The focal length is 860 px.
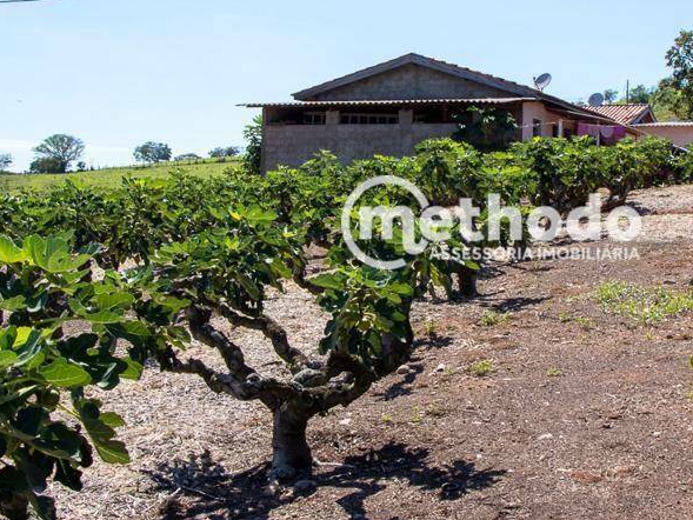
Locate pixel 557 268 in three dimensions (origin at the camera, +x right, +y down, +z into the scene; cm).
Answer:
(317, 13, 1273)

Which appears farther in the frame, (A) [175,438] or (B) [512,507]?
(A) [175,438]

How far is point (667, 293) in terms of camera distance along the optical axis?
9910mm

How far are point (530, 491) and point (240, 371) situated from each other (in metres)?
2.15

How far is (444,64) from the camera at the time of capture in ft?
85.5

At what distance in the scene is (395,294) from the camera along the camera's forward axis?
5.48 m

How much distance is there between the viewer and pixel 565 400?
22.3ft

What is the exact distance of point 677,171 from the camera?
65.6 feet

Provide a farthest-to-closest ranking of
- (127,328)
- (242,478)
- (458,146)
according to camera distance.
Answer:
1. (458,146)
2. (242,478)
3. (127,328)

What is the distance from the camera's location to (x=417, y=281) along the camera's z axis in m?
7.33

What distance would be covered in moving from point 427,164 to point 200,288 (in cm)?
826

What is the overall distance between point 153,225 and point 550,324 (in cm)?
450

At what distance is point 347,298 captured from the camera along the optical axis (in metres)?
5.66

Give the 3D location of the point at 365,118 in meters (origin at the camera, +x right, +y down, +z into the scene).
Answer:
(0.61, -4.44, 26.69)

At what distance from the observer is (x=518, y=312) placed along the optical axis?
10072mm

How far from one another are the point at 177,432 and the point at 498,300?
4.93m

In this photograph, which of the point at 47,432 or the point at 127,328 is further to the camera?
the point at 127,328

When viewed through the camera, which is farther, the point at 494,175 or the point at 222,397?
the point at 494,175

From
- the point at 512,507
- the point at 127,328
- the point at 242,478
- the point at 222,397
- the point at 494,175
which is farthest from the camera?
the point at 494,175

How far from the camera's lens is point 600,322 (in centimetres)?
902

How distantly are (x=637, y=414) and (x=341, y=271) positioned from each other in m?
2.46

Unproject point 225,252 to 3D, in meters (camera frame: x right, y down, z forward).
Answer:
(-0.81, -0.06, 6.04)

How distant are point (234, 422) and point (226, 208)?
5.96 ft
